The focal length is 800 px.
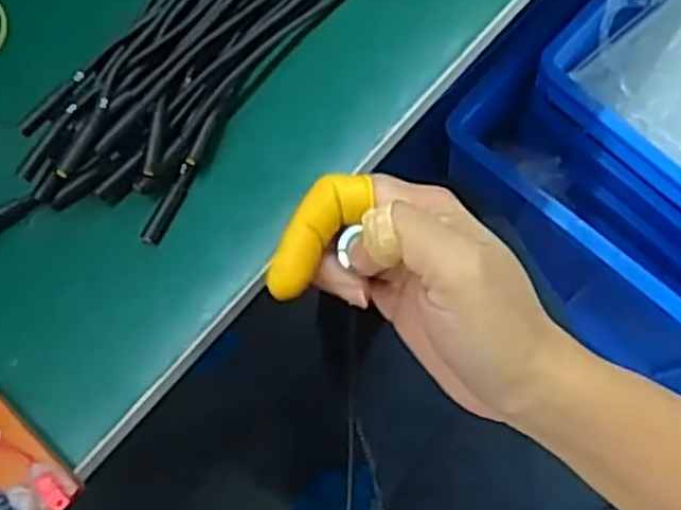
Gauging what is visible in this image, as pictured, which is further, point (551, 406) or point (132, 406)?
point (132, 406)

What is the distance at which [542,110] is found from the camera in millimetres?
759

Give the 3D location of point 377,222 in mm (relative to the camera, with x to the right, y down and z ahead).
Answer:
(15, -12, 305)

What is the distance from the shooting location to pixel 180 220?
42.1 centimetres

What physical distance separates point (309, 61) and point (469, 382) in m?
0.21

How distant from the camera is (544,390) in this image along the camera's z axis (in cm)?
31.3

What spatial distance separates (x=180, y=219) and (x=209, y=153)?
37mm

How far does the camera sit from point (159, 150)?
412mm

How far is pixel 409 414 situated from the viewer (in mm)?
556

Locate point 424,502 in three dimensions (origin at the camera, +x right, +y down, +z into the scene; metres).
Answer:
(0.059, 0.172, 0.545)

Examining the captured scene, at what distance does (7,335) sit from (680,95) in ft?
1.93

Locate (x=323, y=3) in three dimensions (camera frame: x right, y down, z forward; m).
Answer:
(-0.008, -0.138, 0.447)

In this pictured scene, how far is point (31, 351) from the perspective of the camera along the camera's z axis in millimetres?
408

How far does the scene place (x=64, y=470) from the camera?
1.257ft

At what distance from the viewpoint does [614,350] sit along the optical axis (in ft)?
2.87

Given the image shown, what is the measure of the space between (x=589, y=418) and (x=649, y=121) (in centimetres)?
47.6

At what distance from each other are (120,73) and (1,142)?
0.290 ft

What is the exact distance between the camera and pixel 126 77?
415 mm

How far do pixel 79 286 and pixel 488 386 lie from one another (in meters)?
0.22
